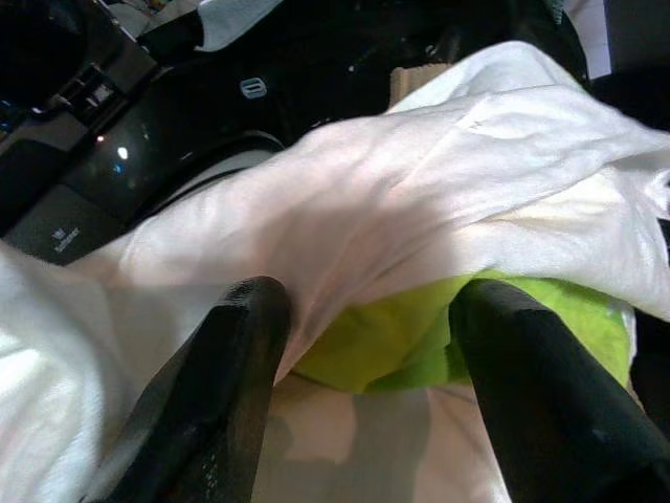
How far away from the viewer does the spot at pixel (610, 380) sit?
Roughly 0.063 metres from the viewpoint.

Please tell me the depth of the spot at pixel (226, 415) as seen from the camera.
I'd say 0.061 metres.

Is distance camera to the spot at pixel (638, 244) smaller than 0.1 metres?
no

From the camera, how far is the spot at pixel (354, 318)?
Depth: 0.103 metres.

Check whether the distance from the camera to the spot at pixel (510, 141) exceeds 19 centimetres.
no

